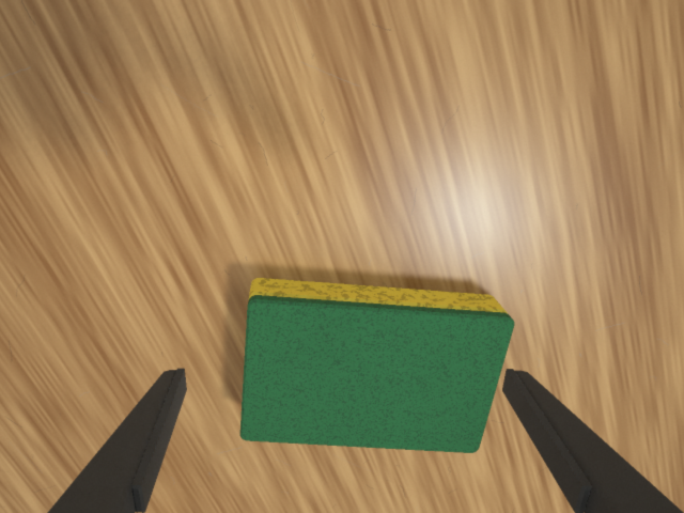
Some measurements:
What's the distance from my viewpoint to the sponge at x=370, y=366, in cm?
21.2 cm
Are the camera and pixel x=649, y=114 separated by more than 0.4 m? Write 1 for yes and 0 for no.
0
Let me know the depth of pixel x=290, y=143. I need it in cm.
19.8 cm
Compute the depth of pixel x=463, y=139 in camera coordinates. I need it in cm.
20.5 cm
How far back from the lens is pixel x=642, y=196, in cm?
22.2 cm
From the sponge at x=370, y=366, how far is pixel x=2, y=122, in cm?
17.7 cm
